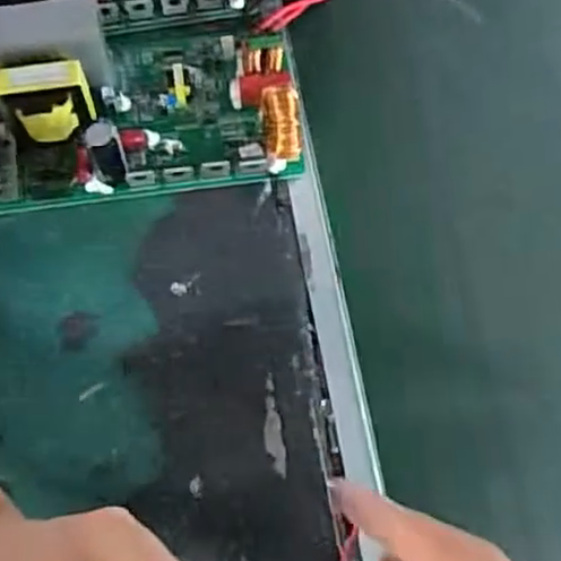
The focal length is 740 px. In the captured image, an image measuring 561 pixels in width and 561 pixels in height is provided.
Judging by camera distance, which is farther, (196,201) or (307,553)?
(196,201)

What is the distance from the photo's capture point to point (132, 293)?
1.265 feet

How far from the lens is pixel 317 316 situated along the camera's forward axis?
1.273 ft

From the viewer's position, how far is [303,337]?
1.252 feet

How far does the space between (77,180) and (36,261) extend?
0.05 metres

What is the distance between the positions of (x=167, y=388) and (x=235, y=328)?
4.6 centimetres

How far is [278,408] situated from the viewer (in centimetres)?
36.8

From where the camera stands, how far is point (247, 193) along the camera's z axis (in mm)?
405

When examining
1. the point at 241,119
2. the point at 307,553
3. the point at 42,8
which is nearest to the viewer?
the point at 307,553

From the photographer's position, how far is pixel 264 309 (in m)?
0.38

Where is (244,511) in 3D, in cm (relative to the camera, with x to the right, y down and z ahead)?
(-1.7, 10.9, 34.9)

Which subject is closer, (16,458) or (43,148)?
(16,458)

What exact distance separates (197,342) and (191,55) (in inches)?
6.75

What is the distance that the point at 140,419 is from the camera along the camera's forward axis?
361 millimetres

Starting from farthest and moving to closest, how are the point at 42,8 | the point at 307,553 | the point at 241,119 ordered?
the point at 241,119 > the point at 42,8 > the point at 307,553

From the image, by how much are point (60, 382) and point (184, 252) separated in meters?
0.09

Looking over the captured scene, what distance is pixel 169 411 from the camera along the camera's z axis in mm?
363

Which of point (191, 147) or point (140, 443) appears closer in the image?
point (140, 443)

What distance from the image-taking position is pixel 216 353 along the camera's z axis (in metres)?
0.38

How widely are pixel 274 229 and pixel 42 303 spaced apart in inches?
5.13

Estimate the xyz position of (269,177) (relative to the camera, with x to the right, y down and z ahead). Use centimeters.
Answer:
(-0.6, -5.7, 40.8)

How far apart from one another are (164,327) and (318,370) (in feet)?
0.27

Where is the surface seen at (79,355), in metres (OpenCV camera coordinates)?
(-0.104, 0.039, 0.374)
